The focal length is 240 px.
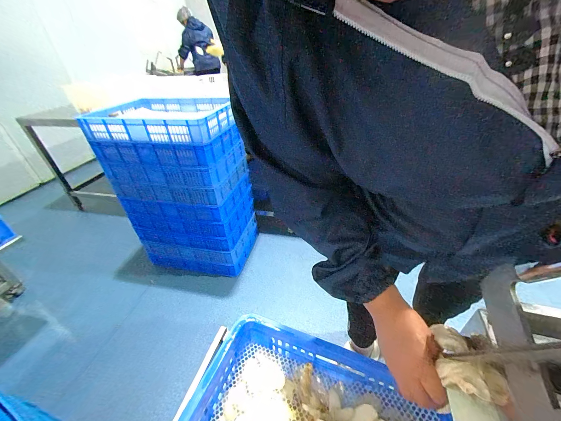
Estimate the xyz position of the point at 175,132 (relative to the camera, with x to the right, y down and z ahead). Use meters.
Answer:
(-0.421, -0.312, 0.954)

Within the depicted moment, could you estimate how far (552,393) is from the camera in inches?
7.44

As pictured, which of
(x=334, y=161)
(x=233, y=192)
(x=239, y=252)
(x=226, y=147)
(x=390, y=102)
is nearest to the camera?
(x=390, y=102)

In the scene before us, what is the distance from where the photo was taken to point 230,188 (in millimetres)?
1193

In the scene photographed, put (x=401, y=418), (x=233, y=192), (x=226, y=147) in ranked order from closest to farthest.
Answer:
(x=401, y=418)
(x=226, y=147)
(x=233, y=192)

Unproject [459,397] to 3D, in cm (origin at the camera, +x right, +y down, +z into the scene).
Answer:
(22.2, 23.3, 29.7)

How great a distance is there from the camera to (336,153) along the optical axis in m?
0.34

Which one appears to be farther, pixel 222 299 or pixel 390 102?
pixel 222 299

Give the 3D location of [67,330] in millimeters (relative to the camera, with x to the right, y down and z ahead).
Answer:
(-937, 528, 1054)

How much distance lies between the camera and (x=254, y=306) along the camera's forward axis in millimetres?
1235

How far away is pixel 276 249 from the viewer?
4.847ft

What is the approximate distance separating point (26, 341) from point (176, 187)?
881 mm

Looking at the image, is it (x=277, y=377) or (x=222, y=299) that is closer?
(x=277, y=377)

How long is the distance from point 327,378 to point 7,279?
1.72m

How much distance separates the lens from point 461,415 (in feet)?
0.94

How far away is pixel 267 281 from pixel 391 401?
0.98 meters

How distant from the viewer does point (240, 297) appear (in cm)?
127.1

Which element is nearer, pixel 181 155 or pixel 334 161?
pixel 334 161

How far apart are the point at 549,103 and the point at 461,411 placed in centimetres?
34.6

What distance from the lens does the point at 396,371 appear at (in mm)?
340

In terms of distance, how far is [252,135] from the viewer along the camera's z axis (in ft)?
1.00

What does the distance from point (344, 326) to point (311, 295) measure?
220 millimetres

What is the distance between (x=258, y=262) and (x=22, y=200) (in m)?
2.16
